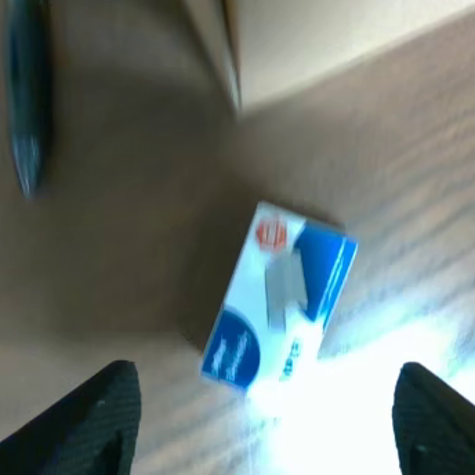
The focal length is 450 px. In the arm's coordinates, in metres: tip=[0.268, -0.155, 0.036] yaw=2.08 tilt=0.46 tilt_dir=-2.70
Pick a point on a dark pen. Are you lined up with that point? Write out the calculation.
Dark pen: pixel (25, 90)
Spot straight below the gripper: (255, 345)
Gap right in the picture ≈ -0.067 m
Gap up in the picture ≈ 0.072 m
Picture right, in the arm's axes = (cos(yaw), sin(yaw)) = (cos(2.08), sin(2.08)) = (-0.487, 0.873)
Picture up, in the arm's axes = (-sin(yaw), cos(yaw)) = (-0.873, -0.487)
Move = gap right × picture right + gap up × picture up = -0.067 × (-0.487, 0.873) + 0.072 × (-0.873, -0.487) = (-0.030, -0.094) m
Target = tip + move = (0.268, -0.155) + (-0.030, -0.094) = (0.238, -0.249) m
Length of the move = √((-0.030)² + (-0.094)²) = 0.099 m
Lined up (within 0.02 m)? 0.099 ≥ 0.02, so no
